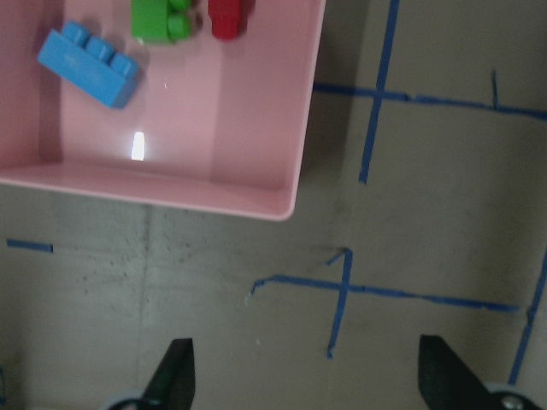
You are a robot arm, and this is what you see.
Operator: What is the forward (approach-axis) distance from the jaw tips to the green block at pixel (158, 20)?
A: 2398 mm
B: 272 mm
C: 562 mm
D: 1161 mm
Robot: B: 272 mm
Operator: Relative to where the hand is now, is the green block at pixel (158, 20) left or right?
A: left
B: right
Robot: A: left
Operator: Fingertips to the blue block at pixel (82, 59): how far?
A: 122 mm
B: 403 mm
C: 734 mm
D: 222 mm
Robot: B: 403 mm
